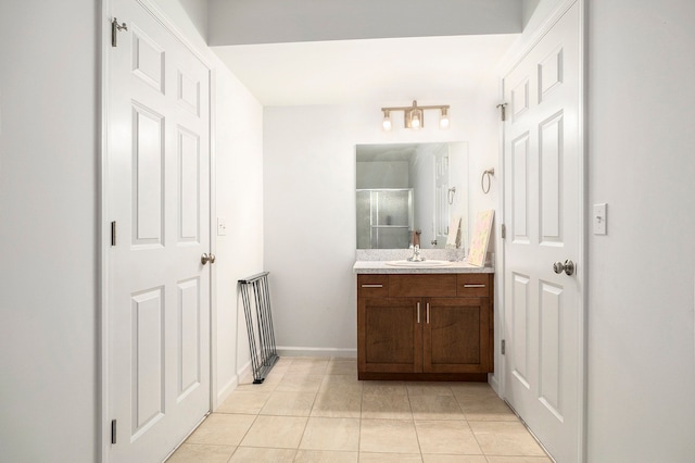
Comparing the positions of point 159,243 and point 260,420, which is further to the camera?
point 260,420

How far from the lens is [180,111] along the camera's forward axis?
1938mm

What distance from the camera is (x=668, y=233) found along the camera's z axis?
1.11 meters

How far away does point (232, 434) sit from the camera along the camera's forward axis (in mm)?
2059

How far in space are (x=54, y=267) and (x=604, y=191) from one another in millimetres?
1907

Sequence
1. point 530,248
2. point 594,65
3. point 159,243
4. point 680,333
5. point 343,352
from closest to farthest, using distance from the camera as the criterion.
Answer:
1. point 680,333
2. point 594,65
3. point 159,243
4. point 530,248
5. point 343,352

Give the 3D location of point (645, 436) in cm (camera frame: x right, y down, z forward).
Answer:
(94, 65, 120)

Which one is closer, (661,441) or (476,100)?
(661,441)

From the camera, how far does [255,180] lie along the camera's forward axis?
3.19m

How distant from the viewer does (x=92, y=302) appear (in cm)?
135

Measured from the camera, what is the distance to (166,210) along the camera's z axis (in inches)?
71.1

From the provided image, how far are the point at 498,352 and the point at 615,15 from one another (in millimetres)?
1999

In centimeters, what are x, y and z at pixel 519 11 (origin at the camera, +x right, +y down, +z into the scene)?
(97, -124, 213)

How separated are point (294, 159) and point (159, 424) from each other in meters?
2.27

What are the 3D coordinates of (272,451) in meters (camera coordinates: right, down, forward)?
(-0.38, 1.10, 1.89)

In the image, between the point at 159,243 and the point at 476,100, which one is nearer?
the point at 159,243

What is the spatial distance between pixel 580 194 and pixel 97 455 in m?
2.10

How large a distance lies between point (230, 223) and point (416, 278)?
136 cm

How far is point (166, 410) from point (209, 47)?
2007 millimetres

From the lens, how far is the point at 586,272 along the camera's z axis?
60.4 inches

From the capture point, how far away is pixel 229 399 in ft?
8.22

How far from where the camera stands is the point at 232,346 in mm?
2688

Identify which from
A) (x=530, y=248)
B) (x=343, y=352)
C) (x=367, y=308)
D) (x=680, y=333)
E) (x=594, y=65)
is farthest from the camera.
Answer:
(x=343, y=352)
